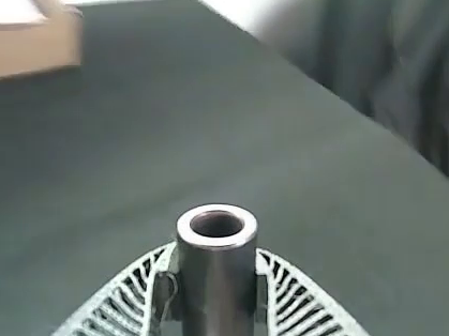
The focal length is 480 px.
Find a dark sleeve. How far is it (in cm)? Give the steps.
Position in the image: (216, 298)
Edge pixels: (178, 283), (256, 284)
Size in pixels = sqrt((256 - 178)^2 + (284 - 283)^2) = 78 px
Real size: about 2.0 cm
Distance = focal length * real size / size in pixels = 480 * 2.0 / 78 = 12.3 cm
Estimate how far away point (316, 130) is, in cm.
52.4
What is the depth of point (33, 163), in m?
0.394
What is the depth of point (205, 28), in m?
0.649
